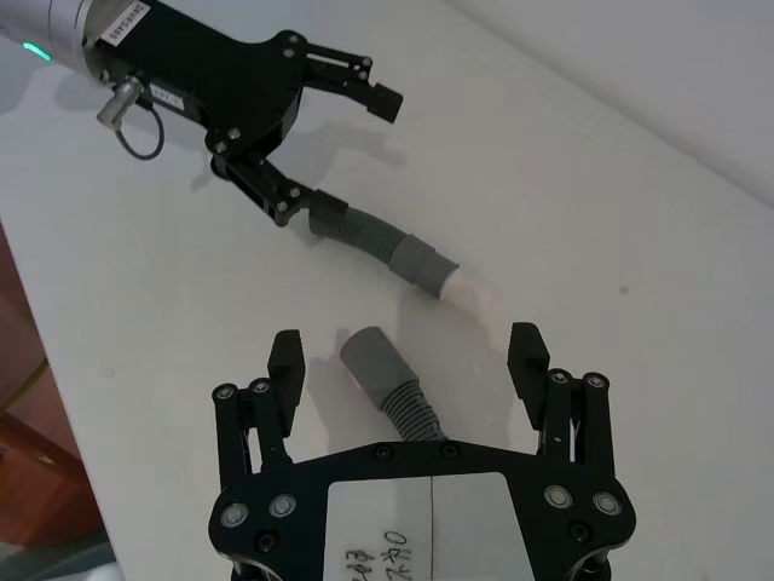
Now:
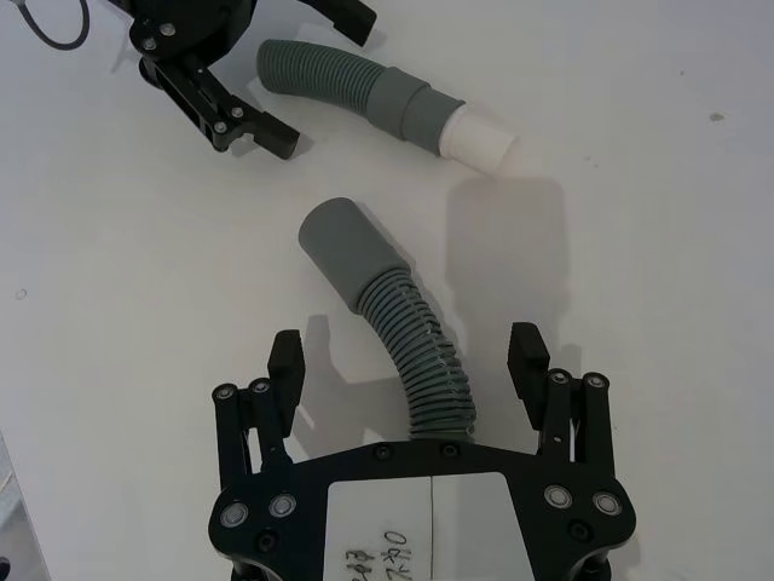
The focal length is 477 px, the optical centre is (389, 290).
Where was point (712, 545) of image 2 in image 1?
out of view
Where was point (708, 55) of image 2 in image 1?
[618, 274]
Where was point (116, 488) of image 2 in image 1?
[188, 545]
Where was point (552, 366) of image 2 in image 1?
on the gripper
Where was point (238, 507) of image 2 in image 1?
on the gripper
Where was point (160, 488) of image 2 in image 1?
hidden
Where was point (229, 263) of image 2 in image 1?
hidden
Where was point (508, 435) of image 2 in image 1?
hidden
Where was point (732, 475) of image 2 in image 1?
[623, 558]
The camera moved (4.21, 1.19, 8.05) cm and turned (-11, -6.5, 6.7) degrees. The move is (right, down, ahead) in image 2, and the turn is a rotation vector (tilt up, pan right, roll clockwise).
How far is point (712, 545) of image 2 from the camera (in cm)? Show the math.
Same point in image 1: out of view, so can't triangulate
Depth by eye ≈ 13.1 cm
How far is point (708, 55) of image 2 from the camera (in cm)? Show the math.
Same point in image 1: (618, 274)
Lens distortion: small
Corrected for the turn = (618, 274) rotated by (11, 6.5, -6.7) degrees = (688, 143)
Parallax in y = 143 − 55 = 88 px
Pixels from centre = 143 − 290 = -147 px
Depth = (focal length × move down − pixels from centre × move ahead) / parallax = (477 × 1.19 − (-147) × 8.05) / 88 = (567.63 − (-1183.35)) / 88 = 1750.98 / 88 = 19.9 cm
